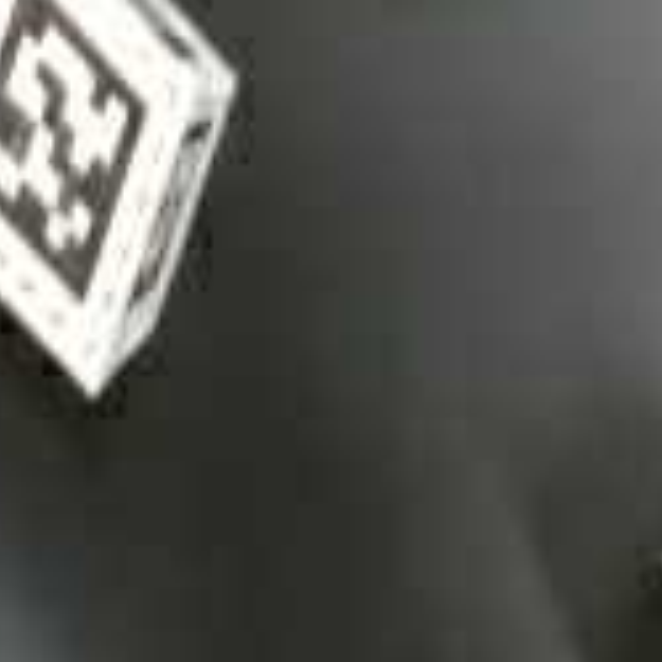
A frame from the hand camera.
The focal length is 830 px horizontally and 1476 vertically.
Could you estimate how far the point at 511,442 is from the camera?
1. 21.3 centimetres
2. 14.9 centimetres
2.
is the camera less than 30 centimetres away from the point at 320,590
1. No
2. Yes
2.
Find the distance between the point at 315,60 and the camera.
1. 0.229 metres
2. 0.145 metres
2.
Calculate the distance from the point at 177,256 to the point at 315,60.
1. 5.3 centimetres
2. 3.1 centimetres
2.
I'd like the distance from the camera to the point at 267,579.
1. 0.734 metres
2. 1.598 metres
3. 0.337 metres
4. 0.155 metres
4.
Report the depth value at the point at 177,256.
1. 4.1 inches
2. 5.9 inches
2.
